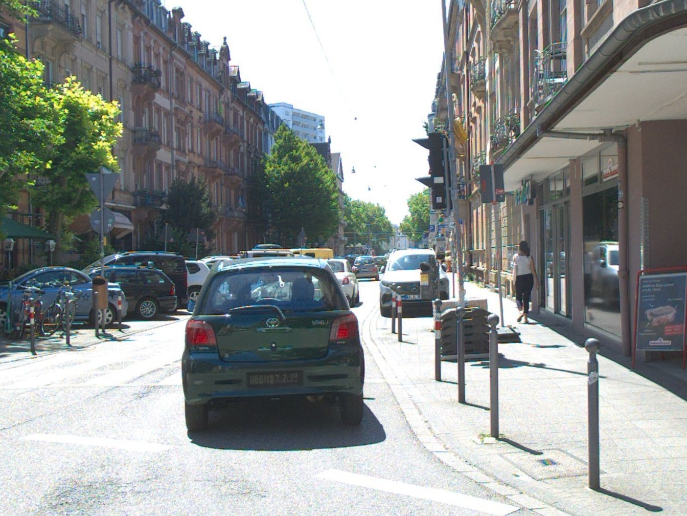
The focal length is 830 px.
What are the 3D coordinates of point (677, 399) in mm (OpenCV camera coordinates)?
(3158, 1271, 7794)

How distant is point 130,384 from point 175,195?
139 feet

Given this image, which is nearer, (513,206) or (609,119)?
(609,119)

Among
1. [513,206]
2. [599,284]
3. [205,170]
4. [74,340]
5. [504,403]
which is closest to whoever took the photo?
[504,403]

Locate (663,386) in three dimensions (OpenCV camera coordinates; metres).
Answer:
(3.27, 1.25, 8.44)

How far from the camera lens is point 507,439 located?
22.6 feet

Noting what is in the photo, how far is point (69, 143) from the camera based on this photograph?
3141cm

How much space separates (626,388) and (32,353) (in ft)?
36.3

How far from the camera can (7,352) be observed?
15.3m

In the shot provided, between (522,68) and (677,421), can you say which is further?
(522,68)

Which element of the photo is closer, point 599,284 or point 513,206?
point 599,284

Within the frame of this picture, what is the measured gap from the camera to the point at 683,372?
8.99 m

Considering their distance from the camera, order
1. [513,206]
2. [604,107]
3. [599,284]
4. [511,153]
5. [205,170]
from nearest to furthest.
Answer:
1. [604,107]
2. [599,284]
3. [511,153]
4. [513,206]
5. [205,170]

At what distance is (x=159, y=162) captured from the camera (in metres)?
58.6

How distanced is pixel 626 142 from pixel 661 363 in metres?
2.77

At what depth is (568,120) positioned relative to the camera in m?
10.4

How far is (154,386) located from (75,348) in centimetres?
636

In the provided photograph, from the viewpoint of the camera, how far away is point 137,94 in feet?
171

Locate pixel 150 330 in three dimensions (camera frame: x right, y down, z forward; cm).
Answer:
(-474, 171, 2025)

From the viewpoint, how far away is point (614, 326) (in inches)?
406

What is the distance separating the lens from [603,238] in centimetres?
1145

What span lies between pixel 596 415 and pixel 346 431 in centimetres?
228

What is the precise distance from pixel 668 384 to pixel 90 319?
15695mm
